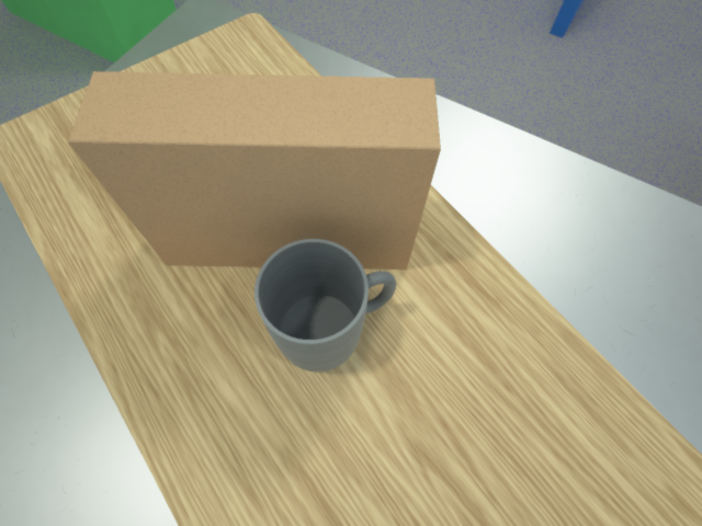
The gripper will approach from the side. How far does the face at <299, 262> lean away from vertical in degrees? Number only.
1
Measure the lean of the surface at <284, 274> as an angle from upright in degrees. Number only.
1
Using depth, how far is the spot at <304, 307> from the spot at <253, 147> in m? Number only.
0.173
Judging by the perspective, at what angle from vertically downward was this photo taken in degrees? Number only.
26
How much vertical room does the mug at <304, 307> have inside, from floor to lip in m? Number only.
0.094
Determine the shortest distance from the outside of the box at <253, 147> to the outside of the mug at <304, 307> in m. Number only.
0.022
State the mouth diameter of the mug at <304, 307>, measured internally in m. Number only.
0.073
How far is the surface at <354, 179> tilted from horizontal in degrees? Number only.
90
